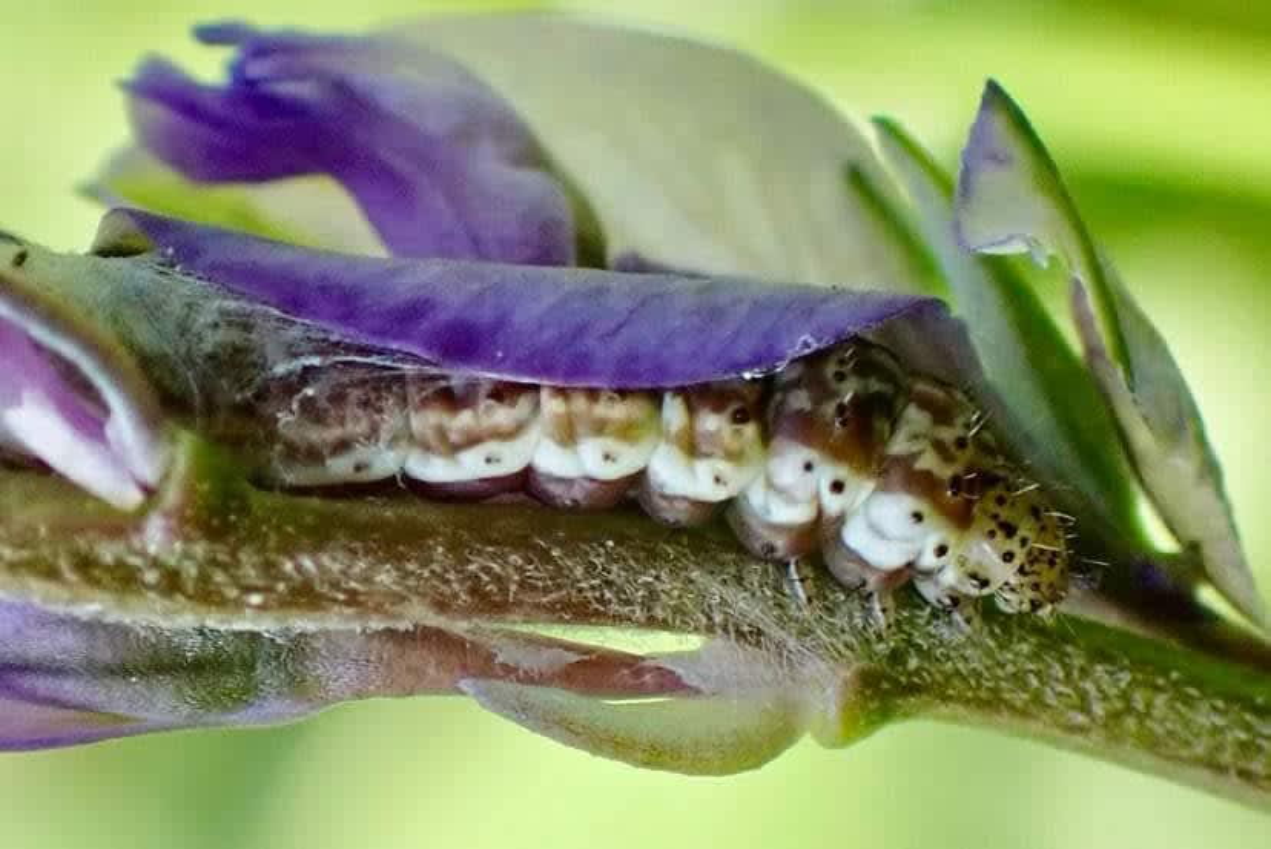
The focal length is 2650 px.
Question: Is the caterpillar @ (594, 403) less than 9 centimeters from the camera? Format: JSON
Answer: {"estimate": true}

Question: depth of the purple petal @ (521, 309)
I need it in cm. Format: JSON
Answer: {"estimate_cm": 4.0}

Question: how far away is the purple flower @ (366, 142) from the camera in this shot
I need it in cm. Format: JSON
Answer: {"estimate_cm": 4.7}

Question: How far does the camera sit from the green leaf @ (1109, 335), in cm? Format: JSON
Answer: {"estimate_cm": 4.0}

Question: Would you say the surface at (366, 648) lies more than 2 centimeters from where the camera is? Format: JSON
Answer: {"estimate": true}

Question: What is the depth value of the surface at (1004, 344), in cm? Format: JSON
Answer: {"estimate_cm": 4.3}

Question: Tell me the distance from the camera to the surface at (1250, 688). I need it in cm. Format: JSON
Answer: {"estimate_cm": 4.2}

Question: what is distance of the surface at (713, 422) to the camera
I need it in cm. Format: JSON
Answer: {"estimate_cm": 4.3}

